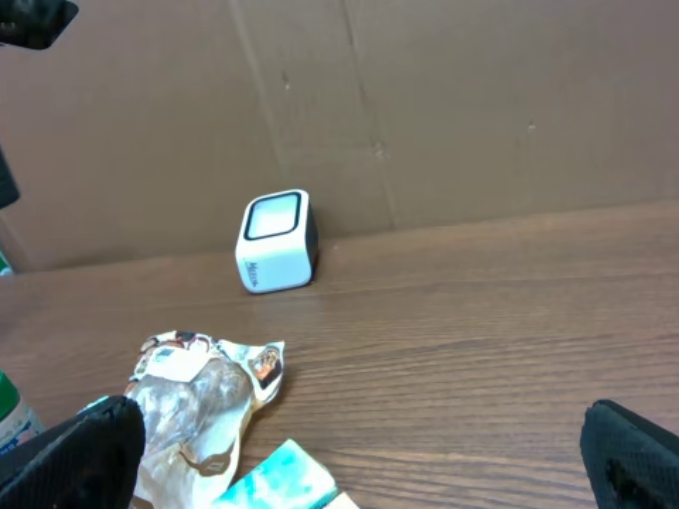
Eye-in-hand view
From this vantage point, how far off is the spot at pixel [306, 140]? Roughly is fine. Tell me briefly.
The spot at pixel [306, 140] appears at a camera distance of 63cm.

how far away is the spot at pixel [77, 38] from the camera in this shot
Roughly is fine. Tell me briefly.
Relative to the camera, the spot at pixel [77, 38] sits at a depth of 66cm.

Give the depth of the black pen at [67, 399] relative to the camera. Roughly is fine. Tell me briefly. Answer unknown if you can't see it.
unknown

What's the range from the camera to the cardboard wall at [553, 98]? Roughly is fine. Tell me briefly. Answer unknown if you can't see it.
Relative to the camera, the cardboard wall at [553, 98] sits at a depth of 51cm.

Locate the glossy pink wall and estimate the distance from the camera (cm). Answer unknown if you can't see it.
unknown

